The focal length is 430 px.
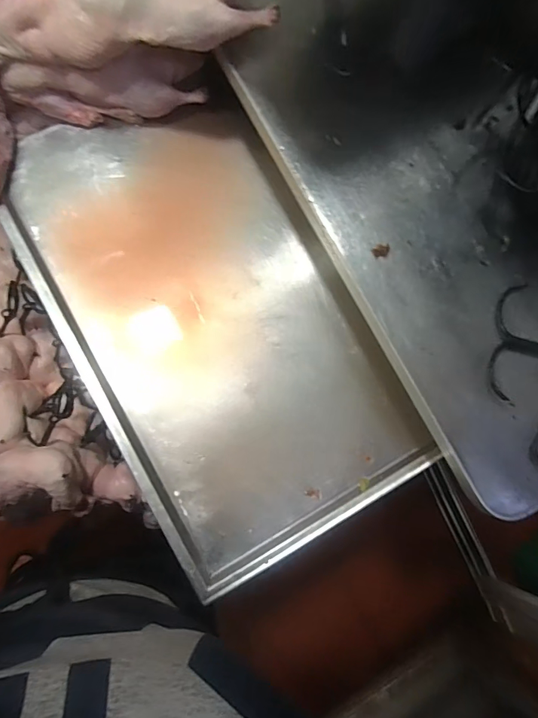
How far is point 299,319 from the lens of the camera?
0.62 metres

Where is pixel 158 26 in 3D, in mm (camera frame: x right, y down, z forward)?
(-131, -390, 535)

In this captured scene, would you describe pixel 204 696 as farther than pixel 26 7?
No

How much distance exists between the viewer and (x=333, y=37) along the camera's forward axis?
60.1 cm

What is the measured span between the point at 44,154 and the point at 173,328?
30.8cm

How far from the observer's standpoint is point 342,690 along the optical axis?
1.05 m

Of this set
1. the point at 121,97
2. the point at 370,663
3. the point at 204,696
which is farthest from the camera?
the point at 370,663

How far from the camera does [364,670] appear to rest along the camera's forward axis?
1.09 meters

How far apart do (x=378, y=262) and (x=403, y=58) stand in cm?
26.8

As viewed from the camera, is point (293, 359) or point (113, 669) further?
point (293, 359)

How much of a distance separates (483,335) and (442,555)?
974 millimetres

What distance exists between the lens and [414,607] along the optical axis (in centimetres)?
118.8

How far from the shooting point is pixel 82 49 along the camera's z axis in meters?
0.56

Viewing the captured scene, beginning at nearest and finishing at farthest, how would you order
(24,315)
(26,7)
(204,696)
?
(204,696)
(26,7)
(24,315)

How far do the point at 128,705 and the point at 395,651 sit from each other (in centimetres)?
121.4

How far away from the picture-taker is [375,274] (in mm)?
547

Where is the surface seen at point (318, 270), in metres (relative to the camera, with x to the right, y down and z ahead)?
(0.072, -0.129, 0.648)

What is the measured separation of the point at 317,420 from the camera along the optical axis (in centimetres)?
60.6

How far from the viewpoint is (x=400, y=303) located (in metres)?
0.54

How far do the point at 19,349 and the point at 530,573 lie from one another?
150.4 centimetres

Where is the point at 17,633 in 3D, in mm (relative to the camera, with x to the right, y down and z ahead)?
(-195, 213, 308)

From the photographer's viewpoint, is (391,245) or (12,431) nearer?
(391,245)

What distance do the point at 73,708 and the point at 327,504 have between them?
420 mm
